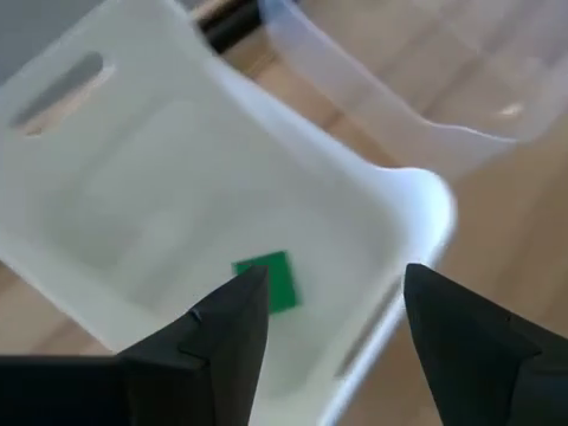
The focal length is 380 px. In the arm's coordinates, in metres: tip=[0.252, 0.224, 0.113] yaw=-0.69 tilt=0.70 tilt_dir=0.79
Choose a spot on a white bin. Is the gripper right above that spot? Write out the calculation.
White bin: at (166, 213)
Where the gripper would land: (311, 319)
Gap right in the picture ≈ -0.090 m
Gap up in the picture ≈ 0.064 m
Picture right, in the arm's axes = (cos(yaw), sin(yaw)) = (cos(-0.69), sin(-0.69)) = (0.771, -0.637)
Picture up, in the arm's axes = (-sin(yaw), cos(yaw)) = (0.637, 0.771)
Move = gap right × picture right + gap up × picture up = -0.090 × (0.771, -0.637) + 0.064 × (0.637, 0.771) = (-0.029, 0.107) m
Goal = tip + move = (0.252, 0.224) + (-0.029, 0.107) = (0.223, 0.331) m
Length of the move = √((-0.029)² + 0.107²) = 0.111 m
Lined up (within 0.02 m)? 0.111 ≥ 0.02, so no
